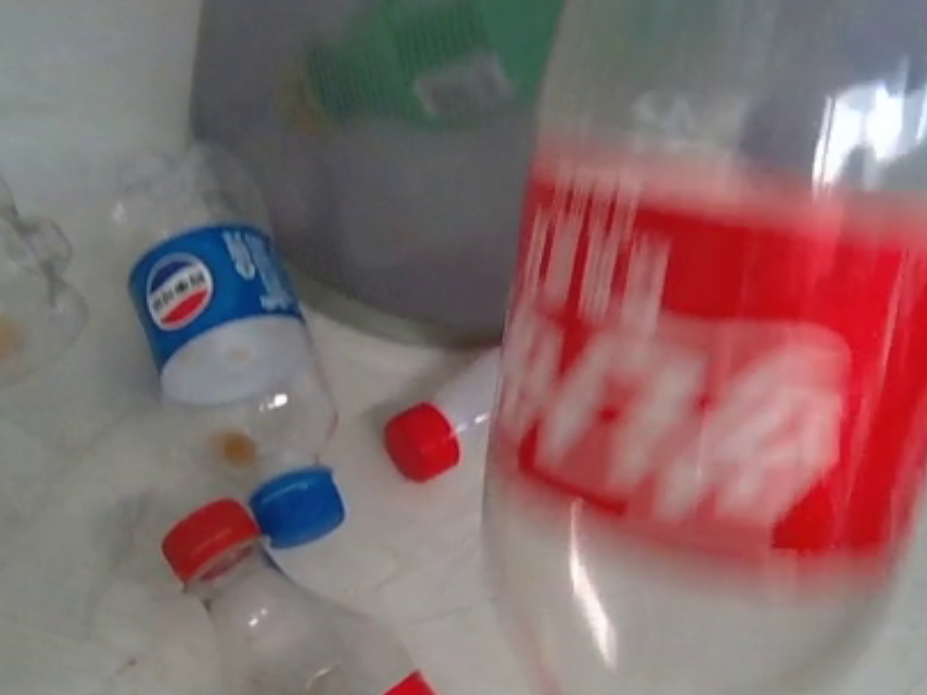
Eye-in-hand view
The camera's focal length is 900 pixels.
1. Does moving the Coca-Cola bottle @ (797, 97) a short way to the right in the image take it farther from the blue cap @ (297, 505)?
Yes
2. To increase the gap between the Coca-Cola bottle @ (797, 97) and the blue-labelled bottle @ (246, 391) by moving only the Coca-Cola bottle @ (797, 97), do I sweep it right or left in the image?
Right
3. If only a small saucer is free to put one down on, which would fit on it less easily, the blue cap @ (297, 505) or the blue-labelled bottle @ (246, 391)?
The blue-labelled bottle
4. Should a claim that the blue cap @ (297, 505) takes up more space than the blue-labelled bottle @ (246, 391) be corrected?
Yes
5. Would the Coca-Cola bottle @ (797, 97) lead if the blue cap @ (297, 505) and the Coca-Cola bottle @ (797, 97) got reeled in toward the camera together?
Yes
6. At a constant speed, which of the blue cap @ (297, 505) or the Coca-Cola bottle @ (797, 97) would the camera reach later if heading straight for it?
The blue cap
